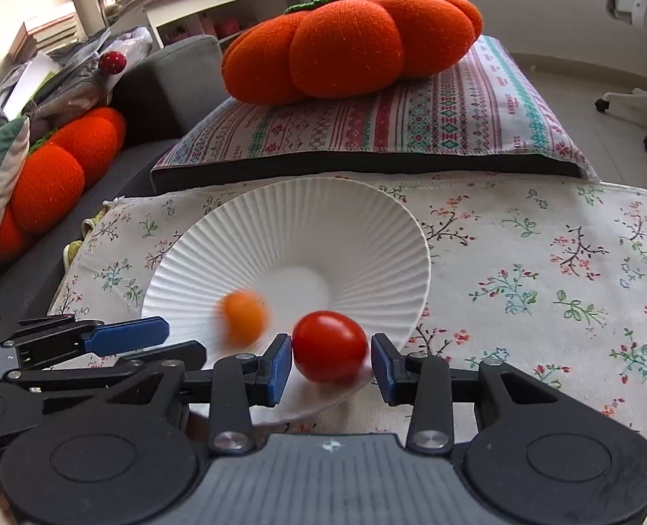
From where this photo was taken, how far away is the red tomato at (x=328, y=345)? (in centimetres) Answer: Around 13.9 centimetres.
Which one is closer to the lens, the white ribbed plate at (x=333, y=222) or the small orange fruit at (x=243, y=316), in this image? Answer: The nearer one is the small orange fruit.
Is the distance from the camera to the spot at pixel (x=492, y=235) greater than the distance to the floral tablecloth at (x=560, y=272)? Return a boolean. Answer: true
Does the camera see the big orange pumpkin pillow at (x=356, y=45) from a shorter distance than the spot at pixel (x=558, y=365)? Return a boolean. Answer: false
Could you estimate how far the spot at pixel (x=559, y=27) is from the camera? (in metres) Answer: 1.116 metres or so.
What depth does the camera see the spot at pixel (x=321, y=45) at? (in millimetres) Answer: Its depth is about 290 millimetres.
